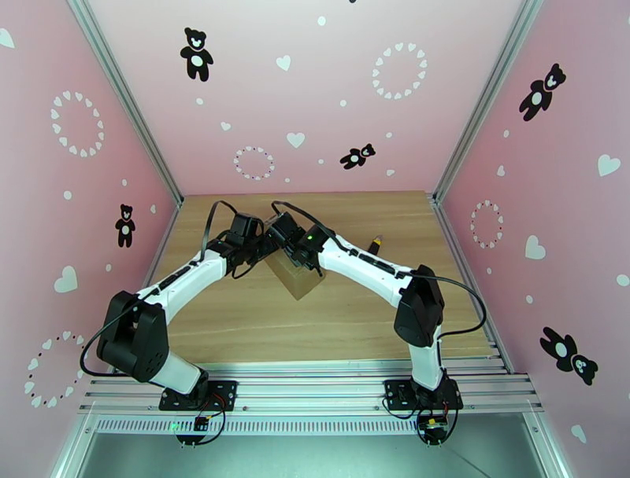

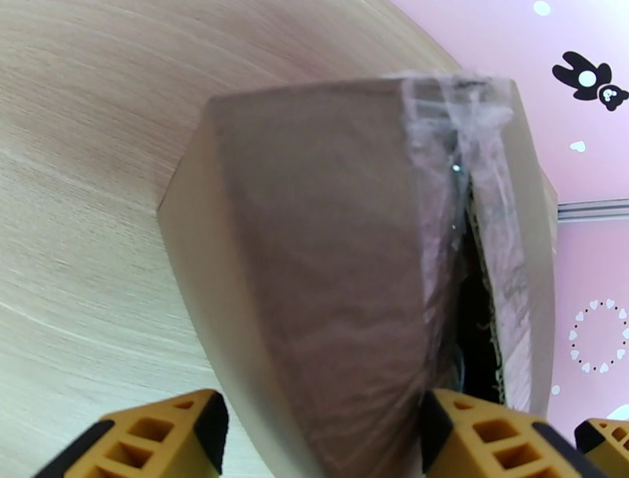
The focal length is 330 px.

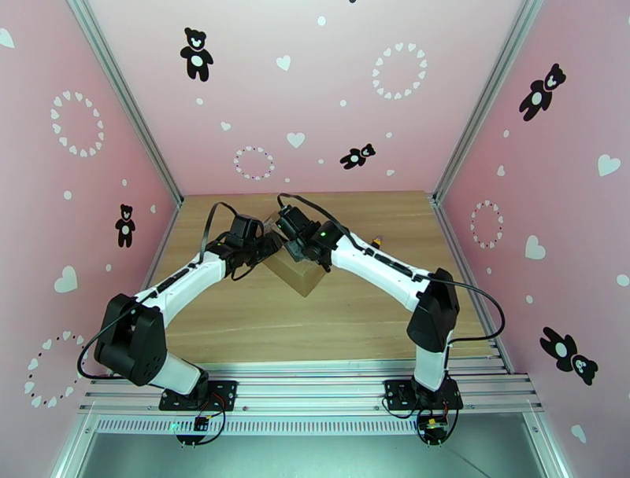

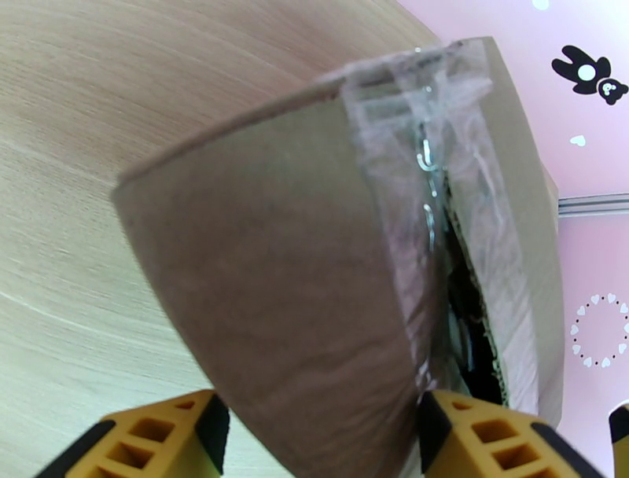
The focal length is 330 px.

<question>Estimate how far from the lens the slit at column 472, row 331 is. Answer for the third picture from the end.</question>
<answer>Approx. 8.8 centimetres.</answer>
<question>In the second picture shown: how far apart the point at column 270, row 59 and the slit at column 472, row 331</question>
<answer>Approx. 23.9 centimetres.</answer>
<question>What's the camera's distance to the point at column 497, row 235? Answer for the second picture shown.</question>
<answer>Approx. 8.5 centimetres.</answer>
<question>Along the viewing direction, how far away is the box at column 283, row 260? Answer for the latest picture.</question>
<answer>Approx. 6.9 centimetres.</answer>
